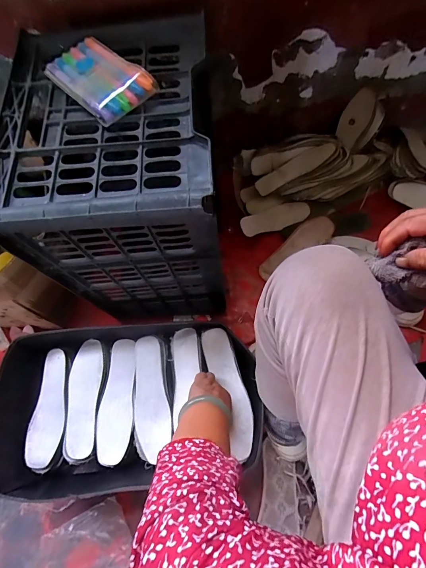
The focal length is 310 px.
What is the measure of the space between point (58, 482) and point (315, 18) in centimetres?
101.5

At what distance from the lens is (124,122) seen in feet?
1.341

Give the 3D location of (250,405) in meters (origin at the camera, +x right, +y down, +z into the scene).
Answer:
(0.070, 0.226, 0.576)

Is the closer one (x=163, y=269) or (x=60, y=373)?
(x=163, y=269)

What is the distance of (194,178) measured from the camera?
0.367 meters

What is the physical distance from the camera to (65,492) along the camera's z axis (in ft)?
1.679

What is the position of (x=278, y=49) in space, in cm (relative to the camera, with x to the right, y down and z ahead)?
(13.9, -49.6, 65.4)

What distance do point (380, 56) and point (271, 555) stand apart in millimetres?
907

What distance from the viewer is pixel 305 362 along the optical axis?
0.326 meters

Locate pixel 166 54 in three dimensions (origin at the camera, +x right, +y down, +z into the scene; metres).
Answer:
(-0.068, -0.338, 0.455)

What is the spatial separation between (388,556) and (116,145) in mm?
447

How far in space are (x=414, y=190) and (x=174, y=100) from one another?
27.13 inches

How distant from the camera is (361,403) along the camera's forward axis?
11.68 inches

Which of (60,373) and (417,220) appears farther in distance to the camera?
(60,373)

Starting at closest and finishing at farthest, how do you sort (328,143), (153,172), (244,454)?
(153,172) < (244,454) < (328,143)

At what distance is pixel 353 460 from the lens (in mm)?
287

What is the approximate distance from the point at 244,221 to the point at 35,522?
0.812m

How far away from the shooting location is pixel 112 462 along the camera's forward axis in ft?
1.891

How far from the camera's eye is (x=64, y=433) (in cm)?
60.8

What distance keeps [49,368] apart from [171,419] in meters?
0.280

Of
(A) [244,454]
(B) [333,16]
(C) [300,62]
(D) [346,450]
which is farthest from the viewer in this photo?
(C) [300,62]

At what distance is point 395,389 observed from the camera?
30.5cm

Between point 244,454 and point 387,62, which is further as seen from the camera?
point 387,62
